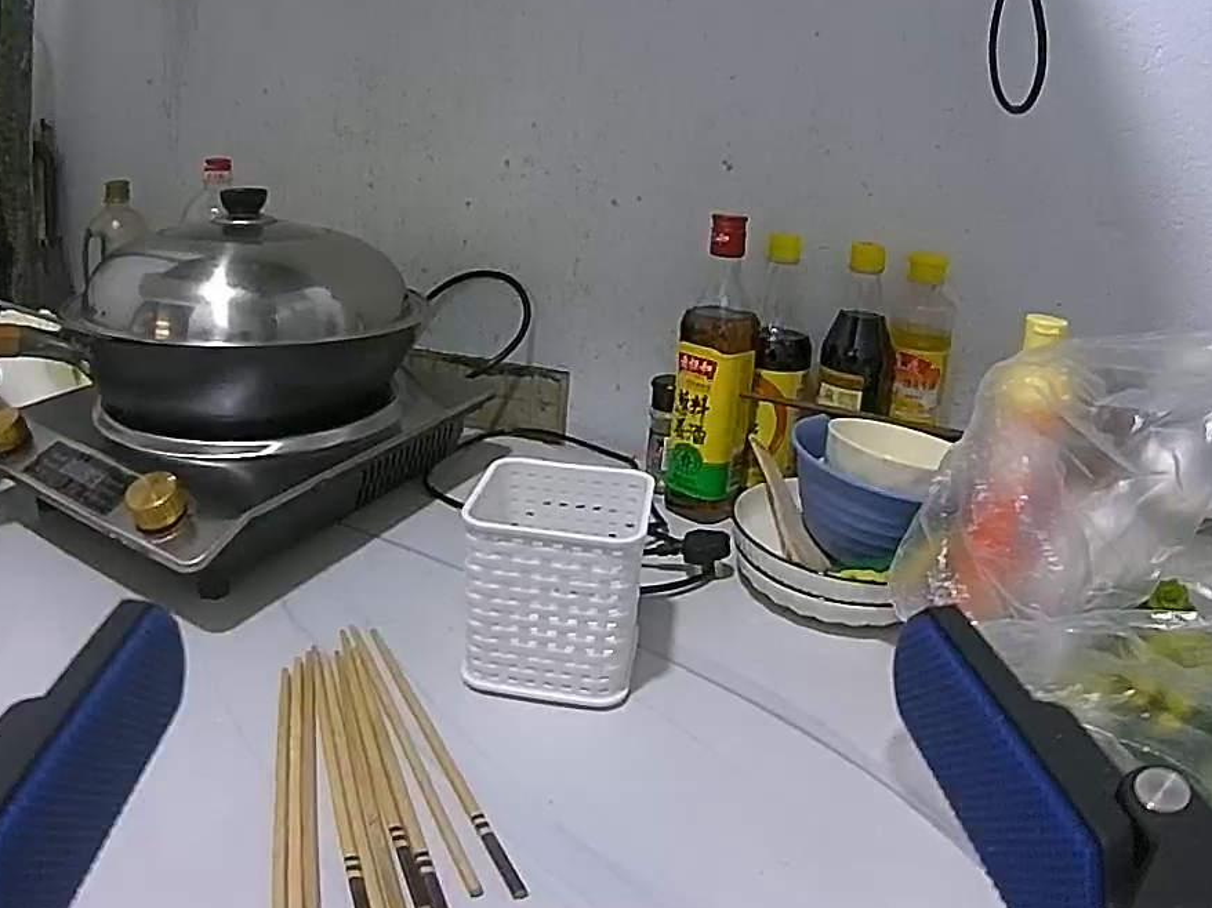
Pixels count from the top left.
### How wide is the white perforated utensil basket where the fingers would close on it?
~96 mm

